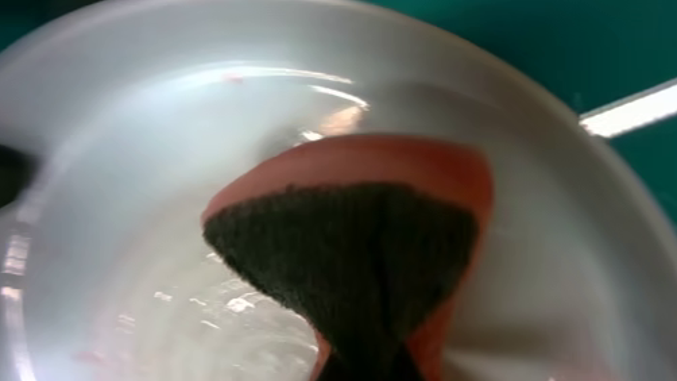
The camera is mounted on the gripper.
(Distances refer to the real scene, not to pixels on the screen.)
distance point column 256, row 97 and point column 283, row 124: around 0.9 centimetres
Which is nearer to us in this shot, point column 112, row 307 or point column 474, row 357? point column 474, row 357
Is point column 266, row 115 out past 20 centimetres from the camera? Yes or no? no
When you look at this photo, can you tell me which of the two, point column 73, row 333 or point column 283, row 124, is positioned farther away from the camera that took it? point column 73, row 333
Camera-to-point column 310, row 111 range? around 10.6 centimetres
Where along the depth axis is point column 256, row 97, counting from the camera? around 10.8 centimetres
